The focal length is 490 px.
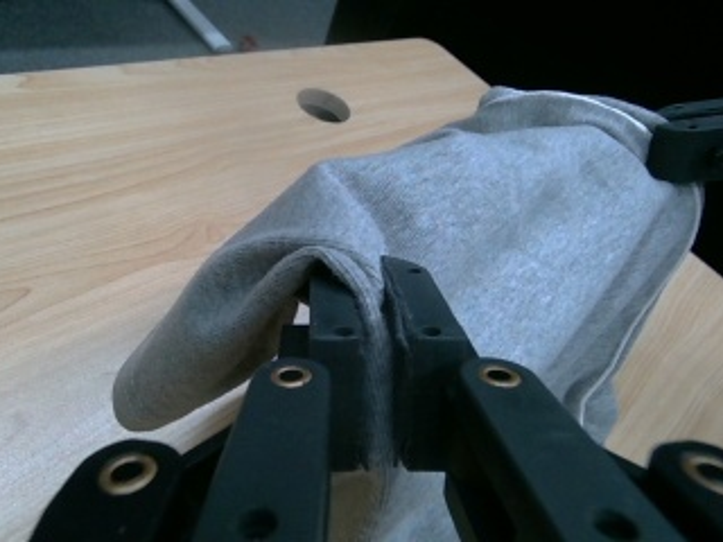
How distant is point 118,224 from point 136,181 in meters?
0.04

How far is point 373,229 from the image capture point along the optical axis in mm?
121

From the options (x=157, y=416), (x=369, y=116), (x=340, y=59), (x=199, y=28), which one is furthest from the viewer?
(x=199, y=28)

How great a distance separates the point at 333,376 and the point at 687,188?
198mm

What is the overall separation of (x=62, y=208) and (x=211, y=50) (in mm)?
1522

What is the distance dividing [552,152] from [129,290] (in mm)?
209

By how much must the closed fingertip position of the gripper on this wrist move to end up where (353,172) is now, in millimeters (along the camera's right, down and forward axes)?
(-1, -34, 16)

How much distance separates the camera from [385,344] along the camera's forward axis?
0.09 meters

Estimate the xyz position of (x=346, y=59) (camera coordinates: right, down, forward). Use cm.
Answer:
(-1.6, -21.7, 50.2)

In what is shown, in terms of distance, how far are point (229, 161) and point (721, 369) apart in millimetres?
410

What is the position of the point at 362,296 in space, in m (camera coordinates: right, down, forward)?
(0.000, 0.005, 0.095)

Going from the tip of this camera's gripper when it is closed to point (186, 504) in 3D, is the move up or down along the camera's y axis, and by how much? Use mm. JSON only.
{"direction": "down", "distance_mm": 23}

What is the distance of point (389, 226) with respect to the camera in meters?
0.12

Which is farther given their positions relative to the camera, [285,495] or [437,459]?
[437,459]

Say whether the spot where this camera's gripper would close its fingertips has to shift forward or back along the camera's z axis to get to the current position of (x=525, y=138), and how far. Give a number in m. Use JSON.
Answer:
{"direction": "forward", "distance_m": 0.062}

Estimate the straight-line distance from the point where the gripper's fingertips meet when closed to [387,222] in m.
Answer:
0.02

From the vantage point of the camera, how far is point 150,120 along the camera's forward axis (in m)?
0.34

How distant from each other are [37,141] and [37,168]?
2.5 centimetres

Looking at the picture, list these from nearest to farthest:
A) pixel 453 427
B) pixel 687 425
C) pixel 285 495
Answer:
pixel 285 495, pixel 453 427, pixel 687 425

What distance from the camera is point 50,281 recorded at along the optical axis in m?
0.24

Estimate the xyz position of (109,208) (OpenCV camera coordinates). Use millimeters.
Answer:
(-149, -37, 277)

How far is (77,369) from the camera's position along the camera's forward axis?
0.705 ft

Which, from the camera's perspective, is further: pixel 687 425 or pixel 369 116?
pixel 369 116

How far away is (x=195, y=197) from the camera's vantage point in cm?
30.9

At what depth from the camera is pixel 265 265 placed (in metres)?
0.11

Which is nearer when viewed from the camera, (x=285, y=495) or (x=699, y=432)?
(x=285, y=495)

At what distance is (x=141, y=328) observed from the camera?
23.9cm
